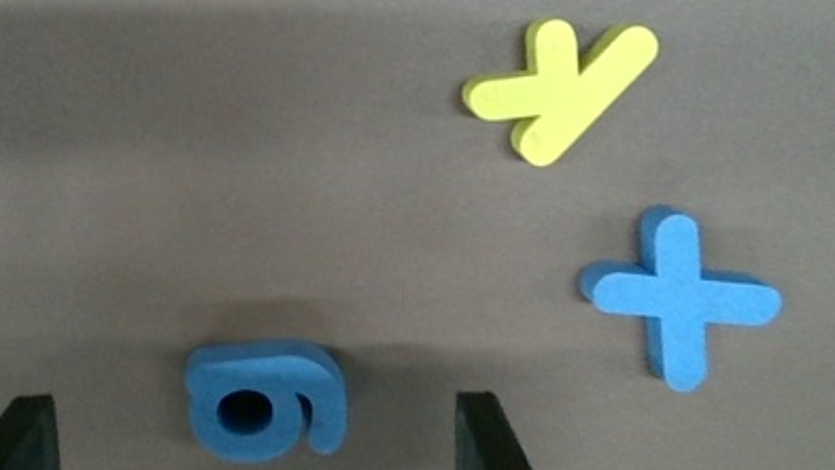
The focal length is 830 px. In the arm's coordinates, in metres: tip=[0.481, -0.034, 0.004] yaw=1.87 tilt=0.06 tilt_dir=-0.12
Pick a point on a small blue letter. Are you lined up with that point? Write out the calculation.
Small blue letter: at (262, 398)
Going straight down, the gripper lands at: (258, 406)
Gap right in the image: about -0.001 m
Gap up in the image: about -0.002 m
Image right, in the arm's axes = (cos(yaw), sin(yaw)) = (cos(1.87), sin(1.87)) = (-0.295, 0.956)
Image up, in the arm's axes = (-sin(yaw), cos(yaw)) = (-0.956, -0.295)
Move = gap right * image right + gap up * image up = -0.001 * (-0.295, 0.956) + (-0.002) * (-0.956, -0.295) = (0.002, 0.000) m
Target = tip + move = (0.481, -0.034) + (0.002, 0.000) = (0.483, -0.034) m
Length of the move = sqrt(0.002^2 + 0.000^2) = 0.002 m
Lined up (within 0.02 m)? 0.002 < 0.02, so yes
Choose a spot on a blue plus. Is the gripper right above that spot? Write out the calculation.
Blue plus: at (683, 296)
Going straight down, the gripper lands at: (258, 406)
Gap right in the image: about 0.085 m
Gap up in the image: about 0.024 m
Image right, in the arm's axes = (cos(yaw), sin(yaw)) = (cos(1.87), sin(1.87)) = (-0.295, 0.956)
Image up, in the arm's axes = (-sin(yaw), cos(yaw)) = (-0.956, -0.295)
Move = gap right * image right + gap up * image up = 0.085 * (-0.295, 0.956) + 0.024 * (-0.956, -0.295) = (-0.048, 0.074) m
Target = tip + move = (0.481, -0.034) + (-0.048, 0.074) = (0.433, 0.040) m
Length of the move = sqrt((-0.048)^2 + 0.074^2) = 0.088 m
Lined up (within 0.02 m)? 0.088 >= 0.02, so no
